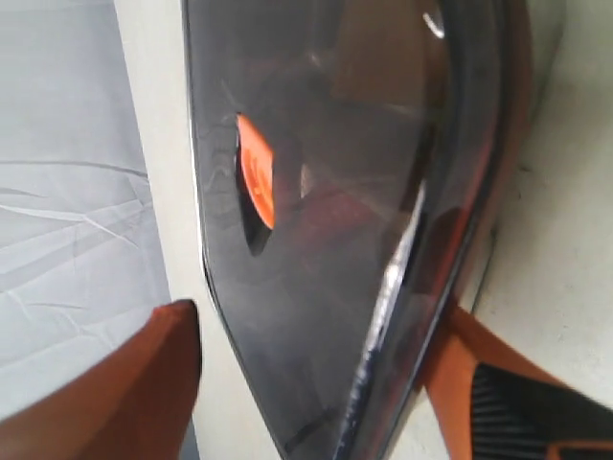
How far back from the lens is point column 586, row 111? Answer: 0.140m, roughly.
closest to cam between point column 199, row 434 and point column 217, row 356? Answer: Point column 217, row 356, by the look of it.
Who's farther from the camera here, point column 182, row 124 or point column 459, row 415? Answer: Point column 182, row 124 is farther.
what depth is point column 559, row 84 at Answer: 0.145m, roughly.
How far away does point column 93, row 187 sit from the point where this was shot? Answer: Point column 93, row 187 sits about 0.609m away.
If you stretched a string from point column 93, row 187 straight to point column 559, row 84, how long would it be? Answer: Just about 0.581m.
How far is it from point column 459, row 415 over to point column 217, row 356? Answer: They're about 0.468m apart.
